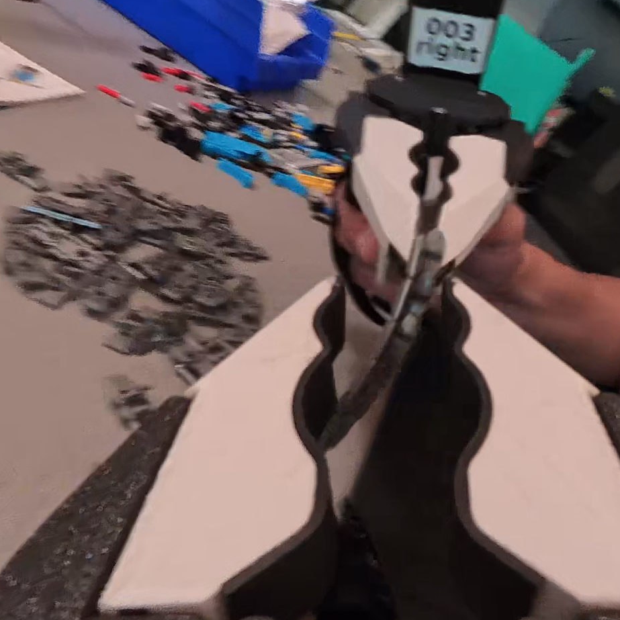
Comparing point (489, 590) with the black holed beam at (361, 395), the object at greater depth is the black holed beam at (361, 395).
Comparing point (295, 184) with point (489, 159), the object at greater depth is point (295, 184).
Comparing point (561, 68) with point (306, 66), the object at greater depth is point (561, 68).
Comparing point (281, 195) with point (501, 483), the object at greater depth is point (281, 195).
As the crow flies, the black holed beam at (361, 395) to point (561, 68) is 1508 mm.
